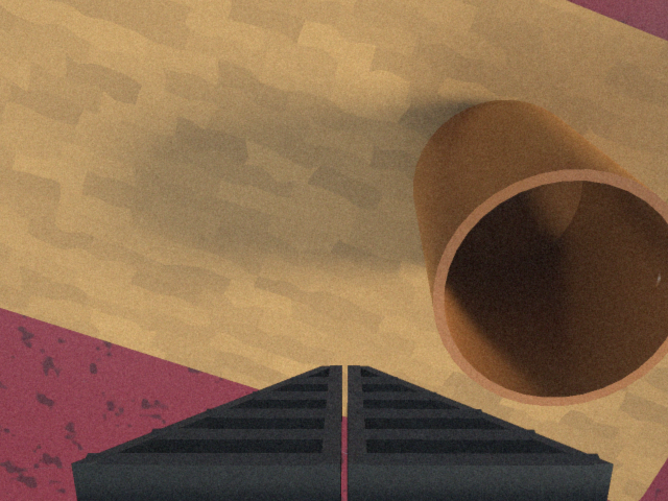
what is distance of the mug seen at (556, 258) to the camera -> Roughly 276 millimetres
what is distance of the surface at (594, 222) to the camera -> Roughly 261 millimetres
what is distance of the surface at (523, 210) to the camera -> Roughly 284 millimetres
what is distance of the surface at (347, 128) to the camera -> Roughly 280 millimetres
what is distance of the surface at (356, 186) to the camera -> Roughly 288 millimetres
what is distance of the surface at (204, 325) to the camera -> Roughly 316 millimetres
